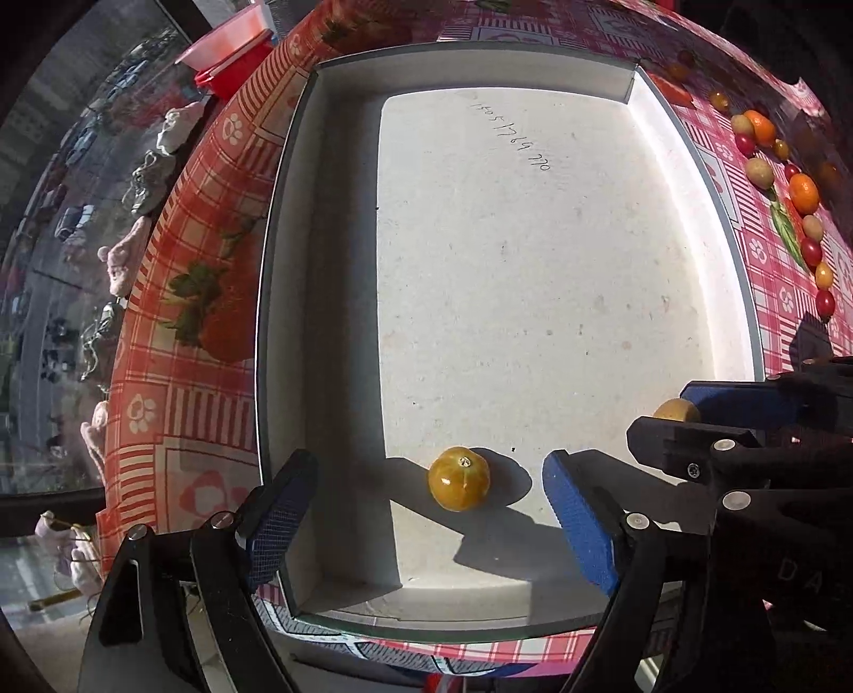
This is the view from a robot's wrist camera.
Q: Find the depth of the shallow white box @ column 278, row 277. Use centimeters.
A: It's 12.4cm away.
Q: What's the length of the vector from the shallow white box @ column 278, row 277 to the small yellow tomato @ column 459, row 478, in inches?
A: Just about 4.2in.
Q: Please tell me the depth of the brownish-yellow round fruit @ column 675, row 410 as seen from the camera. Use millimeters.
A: It's roughly 107mm from the lens.
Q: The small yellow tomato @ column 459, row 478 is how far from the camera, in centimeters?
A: Its depth is about 11.3cm.
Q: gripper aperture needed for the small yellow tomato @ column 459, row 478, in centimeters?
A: That'd be about 2.4cm.
